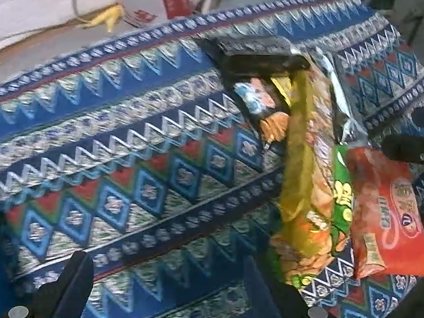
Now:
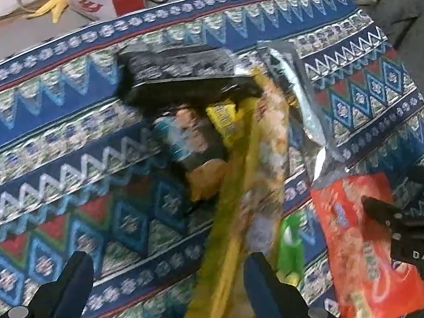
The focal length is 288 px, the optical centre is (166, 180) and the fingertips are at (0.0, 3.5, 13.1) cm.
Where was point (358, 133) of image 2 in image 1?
[382, 107]
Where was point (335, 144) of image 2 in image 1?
[364, 116]
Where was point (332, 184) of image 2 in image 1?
[355, 149]
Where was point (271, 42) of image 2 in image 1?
[310, 39]
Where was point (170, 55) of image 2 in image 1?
[245, 39]
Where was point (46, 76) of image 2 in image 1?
[146, 53]
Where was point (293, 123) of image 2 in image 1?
[331, 98]
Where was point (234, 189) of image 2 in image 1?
[297, 133]
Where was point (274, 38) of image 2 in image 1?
[312, 36]
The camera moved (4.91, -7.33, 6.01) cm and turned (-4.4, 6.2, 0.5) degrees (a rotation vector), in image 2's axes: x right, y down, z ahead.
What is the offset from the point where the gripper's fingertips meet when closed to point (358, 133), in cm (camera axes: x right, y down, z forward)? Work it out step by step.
Same point in image 1: (382, 107)
Lens distortion: too large to triangulate
Depth ≈ 25.9 cm
Right of the camera ≈ 20.9 cm
Down from the camera ≈ -5.1 cm
Offset = (right, down, depth) − fingertips = (20.9, -5.1, 25.9) − (0.0, 3.5, 13.1) = (20.9, -8.6, 12.8) cm
Is that point where the fingertips would close? no
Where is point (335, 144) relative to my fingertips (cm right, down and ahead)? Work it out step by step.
Same point in image 1: (364, 116)
Lens distortion: too large to triangulate
Depth ≈ 25.4 cm
Right of the camera ≈ 17.2 cm
Down from the camera ≈ -3.6 cm
Offset = (right, down, depth) − fingertips = (17.2, -3.6, 25.4) − (0.0, 3.5, 13.1) = (17.2, -7.1, 12.3) cm
Is that point where the fingertips would close? no
